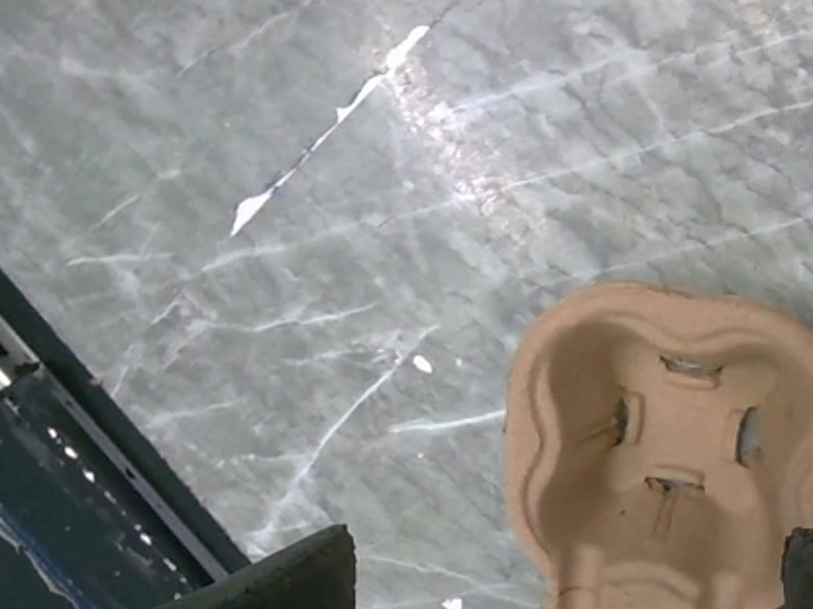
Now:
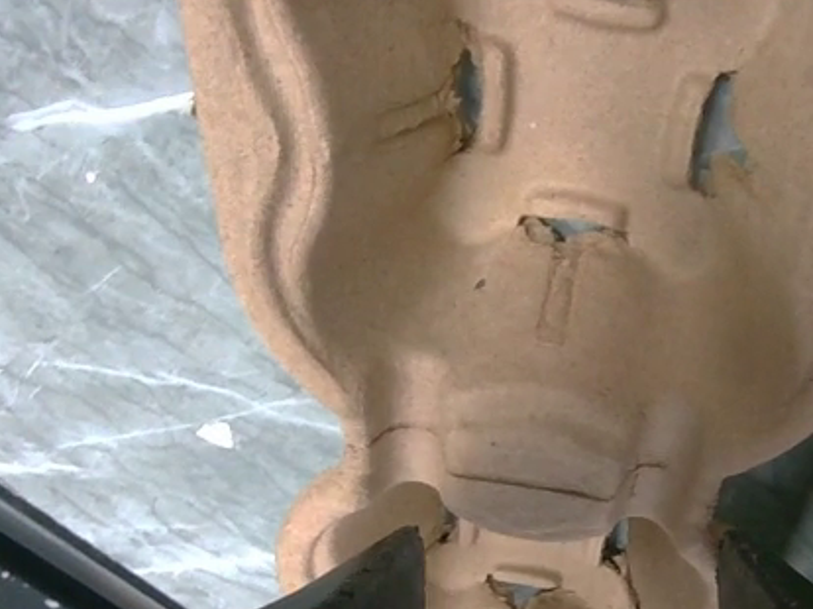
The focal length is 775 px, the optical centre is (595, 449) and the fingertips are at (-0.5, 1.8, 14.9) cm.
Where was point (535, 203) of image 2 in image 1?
[654, 470]
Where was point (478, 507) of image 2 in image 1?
out of view
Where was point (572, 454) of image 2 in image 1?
[669, 601]
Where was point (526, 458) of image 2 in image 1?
[643, 602]
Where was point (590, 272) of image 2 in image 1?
[682, 506]
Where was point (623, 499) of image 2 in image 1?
out of view
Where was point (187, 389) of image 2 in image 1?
[442, 575]
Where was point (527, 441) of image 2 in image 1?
[644, 592]
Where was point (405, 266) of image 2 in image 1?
[584, 502]
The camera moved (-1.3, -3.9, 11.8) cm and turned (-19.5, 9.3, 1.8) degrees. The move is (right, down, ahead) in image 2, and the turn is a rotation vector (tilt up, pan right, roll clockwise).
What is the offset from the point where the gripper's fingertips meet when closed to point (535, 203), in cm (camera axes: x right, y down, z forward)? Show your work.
Same point in image 1: (654, 470)
Lens distortion: small, but the shift is too small to rely on once the turn is undone
Depth by eye ≈ 15.1 cm
Right of the camera = (x − centre x) × depth / focal length = (535 − 595) × 15.1 / 775 = -1.2 cm
Down from the camera = (y − centre y) × depth / focal length = (203 − 449) × 15.1 / 775 = -4.8 cm
From the fingertips = (right, down, depth) − fingertips = (-1.2, -4.8, 15.1) − (-0.5, 1.8, 14.9) = (-0.7, -6.6, 0.2) cm
If I closed now, would that point be between the fingertips? no
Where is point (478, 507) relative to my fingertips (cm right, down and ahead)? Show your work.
Same point in image 1: out of view, so can't triangulate
Depth by eye ≈ 14.8 cm
Right of the camera = (x − centre x) × depth / focal length = (478 − 595) × 14.8 / 775 = -2.2 cm
Down from the camera = (y − centre y) × depth / focal length = (507 − 449) × 14.8 / 775 = 1.1 cm
From the fingertips = (right, down, depth) − fingertips = (-2.2, 1.1, 14.8) − (-0.5, 1.8, 14.9) = (-1.7, -0.7, -0.1) cm
If I closed now, would that point be between the fingertips? yes
